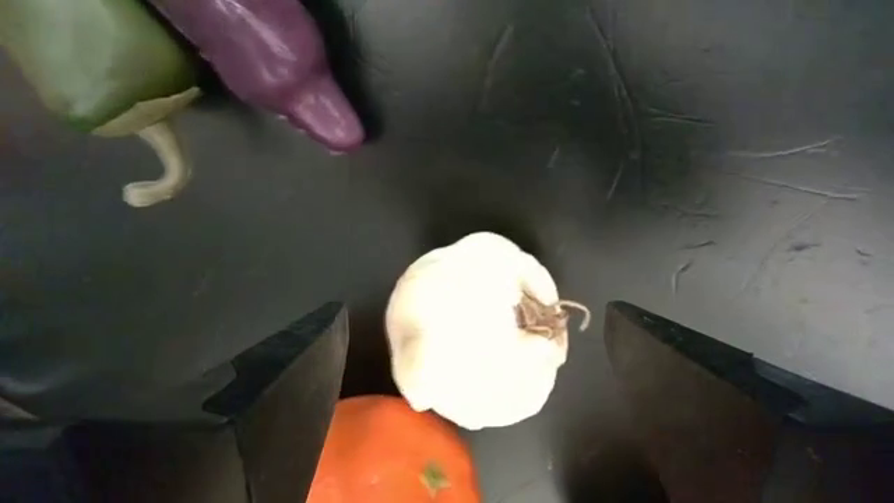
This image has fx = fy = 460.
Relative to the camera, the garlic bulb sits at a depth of 4.1 in.
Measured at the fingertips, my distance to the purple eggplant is 3.2 in.
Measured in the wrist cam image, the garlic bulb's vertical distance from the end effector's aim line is 0.2 in up.
